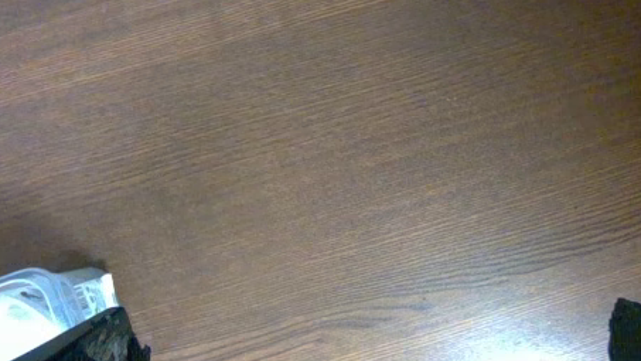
Prompt: Estimate how far from the lens the surface at [94, 74] is.
(A) 0.691 m
(B) 0.412 m
Response: B

Prompt: i need the depth for the surface at [510, 193]
(A) 0.404 m
(B) 0.269 m
Response: A

Prompt: Depth reading at the surface at [210, 172]?
(A) 0.252 m
(B) 0.407 m
(C) 0.656 m
(D) 1.057 m
Response: B

Prompt: Where along the depth axis is the surface at [367, 95], counting from the camera?
(A) 0.408 m
(B) 0.089 m
(C) 0.191 m
Response: A

Prompt: camera to the surface at [469, 179] distance pls
(A) 0.123 m
(B) 0.223 m
(C) 0.404 m
(D) 0.732 m
Response: C

Prompt: Please verify whether the lens is less than 0.8 m from the surface at [120, 138].
(A) No
(B) Yes
Response: B

